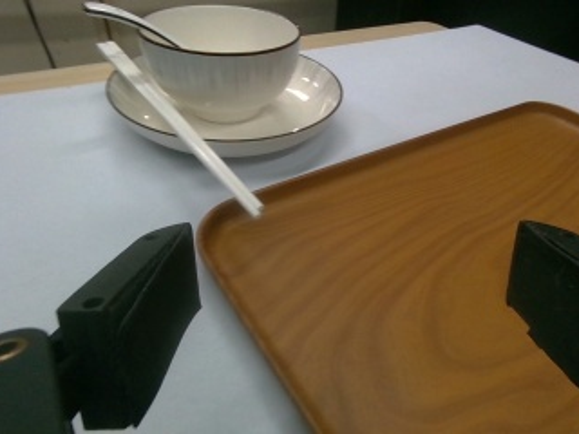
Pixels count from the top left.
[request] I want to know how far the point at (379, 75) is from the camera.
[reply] Its depth is about 42.8 centimetres.
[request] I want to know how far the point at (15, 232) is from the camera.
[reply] Its depth is about 22.5 centimetres.
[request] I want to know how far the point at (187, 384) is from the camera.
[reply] Its depth is about 16.6 centimetres.
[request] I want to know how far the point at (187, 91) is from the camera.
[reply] Its depth is about 27.3 centimetres.
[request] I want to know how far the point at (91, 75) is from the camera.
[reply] Its depth is about 43.3 centimetres.
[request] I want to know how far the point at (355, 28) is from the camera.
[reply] Its depth is about 142.9 centimetres.
